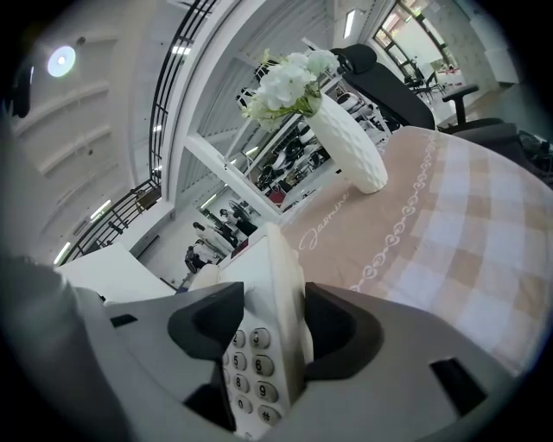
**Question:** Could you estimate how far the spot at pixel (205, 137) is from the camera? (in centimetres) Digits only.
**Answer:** 259.6

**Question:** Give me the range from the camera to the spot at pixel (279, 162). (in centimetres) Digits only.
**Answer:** 173.0

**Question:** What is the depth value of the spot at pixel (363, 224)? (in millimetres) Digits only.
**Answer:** 191

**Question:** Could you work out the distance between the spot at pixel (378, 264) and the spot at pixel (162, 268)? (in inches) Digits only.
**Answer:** 203.5

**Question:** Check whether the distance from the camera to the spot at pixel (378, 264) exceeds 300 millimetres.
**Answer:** No

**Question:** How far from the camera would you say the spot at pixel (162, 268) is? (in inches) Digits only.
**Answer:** 130.8

